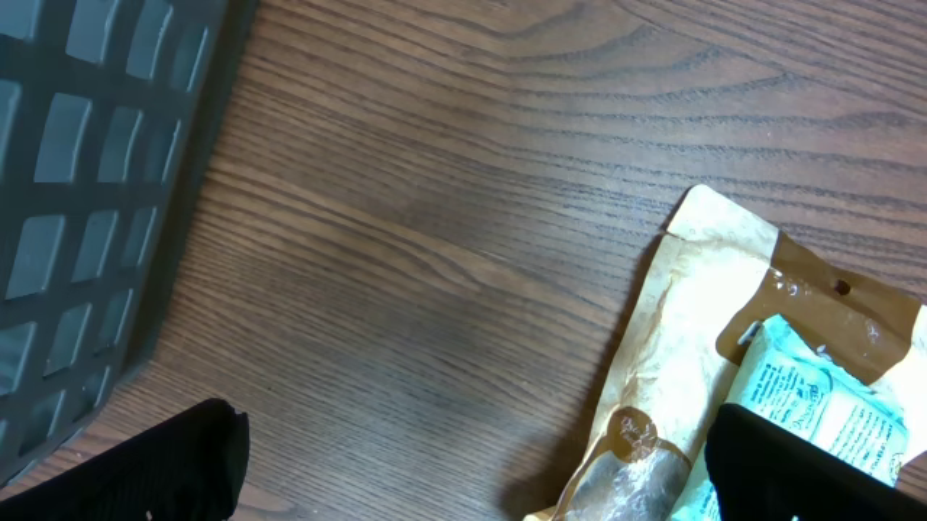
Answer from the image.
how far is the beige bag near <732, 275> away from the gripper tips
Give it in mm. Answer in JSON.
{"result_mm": 157}
